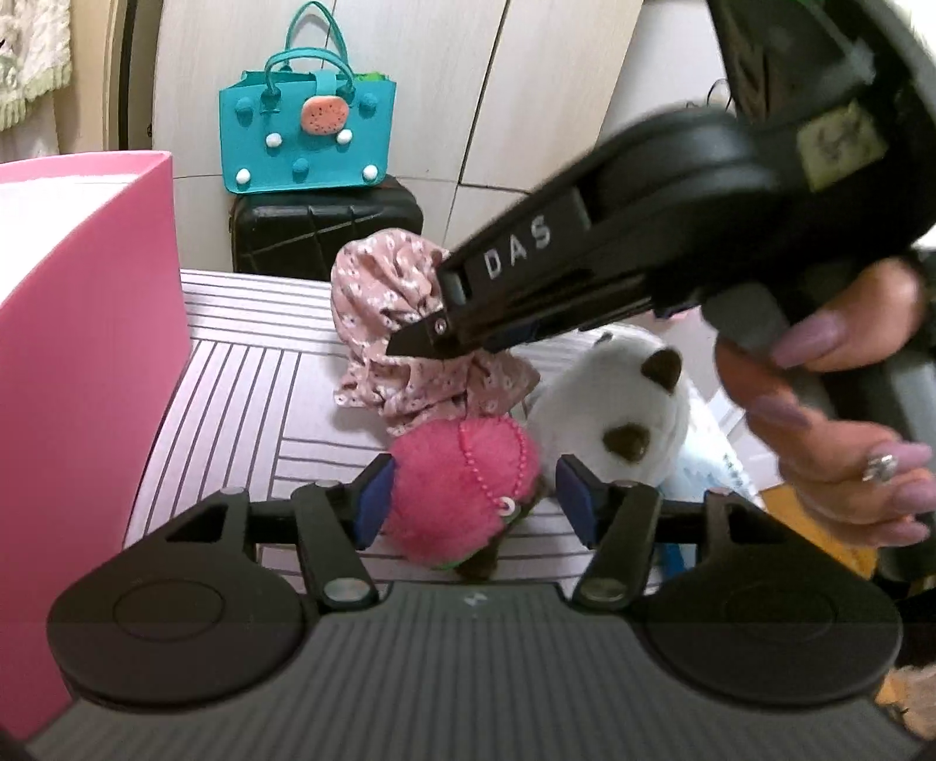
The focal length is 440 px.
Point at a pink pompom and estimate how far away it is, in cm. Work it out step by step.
Pixel: (456, 469)
Edge pixels: (458, 420), (464, 560)
Size in the image = √((464 - 458)² + (560 - 420)²) = 140 px
Real size ≈ 4.6 cm
Depth = focal length · real size / size in the image = 440 · 4.6 / 140 = 14.5 cm
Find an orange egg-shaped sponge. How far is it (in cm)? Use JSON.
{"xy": [323, 115], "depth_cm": 57.9}
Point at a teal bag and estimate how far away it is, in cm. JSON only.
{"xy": [293, 130], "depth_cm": 59.9}
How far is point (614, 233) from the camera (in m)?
0.071
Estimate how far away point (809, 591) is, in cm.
4.7
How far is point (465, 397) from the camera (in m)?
0.158
